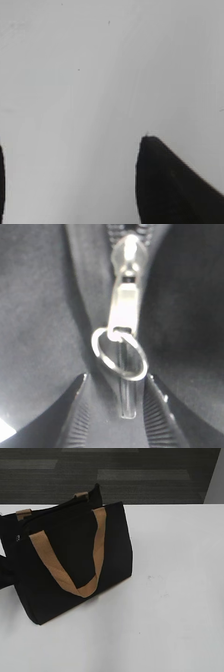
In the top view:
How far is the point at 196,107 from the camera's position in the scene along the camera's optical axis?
377 mm

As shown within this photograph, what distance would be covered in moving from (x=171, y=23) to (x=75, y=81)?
125 mm

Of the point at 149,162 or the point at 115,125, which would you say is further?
the point at 115,125

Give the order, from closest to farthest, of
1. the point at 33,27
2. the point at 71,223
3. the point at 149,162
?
1. the point at 149,162
2. the point at 71,223
3. the point at 33,27

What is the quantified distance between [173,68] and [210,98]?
0.047m

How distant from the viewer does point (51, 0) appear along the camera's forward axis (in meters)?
0.408

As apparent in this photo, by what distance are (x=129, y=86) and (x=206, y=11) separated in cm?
12.5

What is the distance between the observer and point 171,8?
1.359 ft

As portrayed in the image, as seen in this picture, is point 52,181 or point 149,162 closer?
point 149,162

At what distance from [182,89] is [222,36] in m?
0.077

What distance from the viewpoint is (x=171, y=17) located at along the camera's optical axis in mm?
411

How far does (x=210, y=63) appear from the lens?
39.4 centimetres

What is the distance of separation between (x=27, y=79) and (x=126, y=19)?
0.126 metres

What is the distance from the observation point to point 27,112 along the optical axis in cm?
36.3

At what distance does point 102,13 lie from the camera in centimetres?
40.6

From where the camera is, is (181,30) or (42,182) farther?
(181,30)

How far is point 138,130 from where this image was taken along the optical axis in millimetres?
365

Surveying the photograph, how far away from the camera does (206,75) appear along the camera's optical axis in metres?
0.389

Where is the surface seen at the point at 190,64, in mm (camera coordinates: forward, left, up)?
(393, -80, 49)

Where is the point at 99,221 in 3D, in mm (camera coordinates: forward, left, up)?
(334, 11, -96)

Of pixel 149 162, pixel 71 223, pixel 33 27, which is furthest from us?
pixel 33 27

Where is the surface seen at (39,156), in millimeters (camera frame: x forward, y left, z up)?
(349, 69, -42)

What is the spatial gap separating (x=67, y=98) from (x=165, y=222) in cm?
28.3
